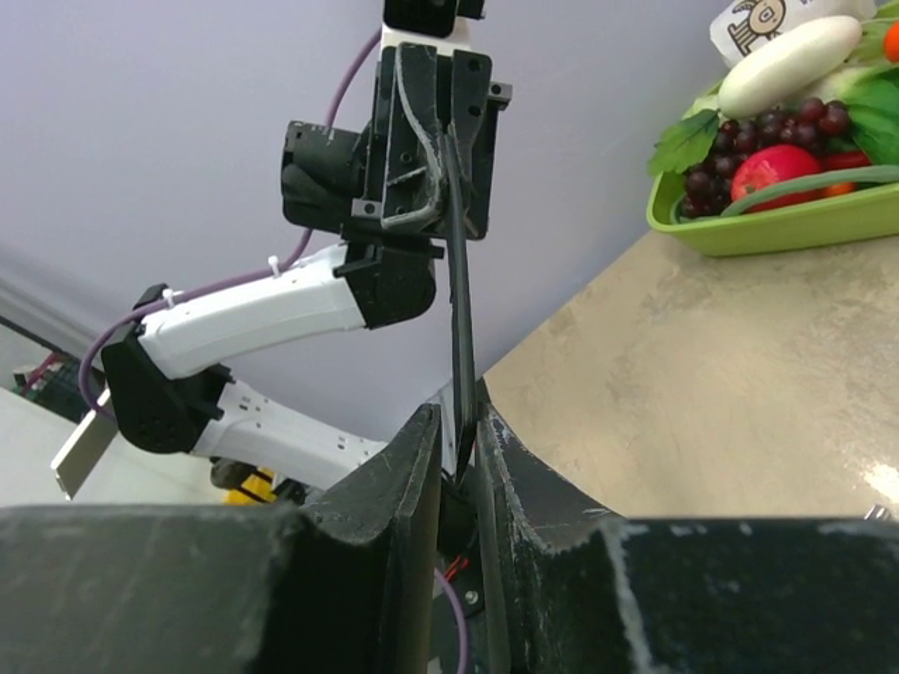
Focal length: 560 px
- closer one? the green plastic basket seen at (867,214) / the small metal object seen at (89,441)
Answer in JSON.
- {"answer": "green plastic basket"}
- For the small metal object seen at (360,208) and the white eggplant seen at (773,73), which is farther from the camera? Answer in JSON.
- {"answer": "white eggplant"}
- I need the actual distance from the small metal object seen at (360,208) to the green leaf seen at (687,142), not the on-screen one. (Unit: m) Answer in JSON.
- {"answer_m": 0.452}
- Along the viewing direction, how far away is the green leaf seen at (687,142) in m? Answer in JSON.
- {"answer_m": 0.607}
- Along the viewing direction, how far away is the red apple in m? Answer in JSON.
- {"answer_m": 0.521}
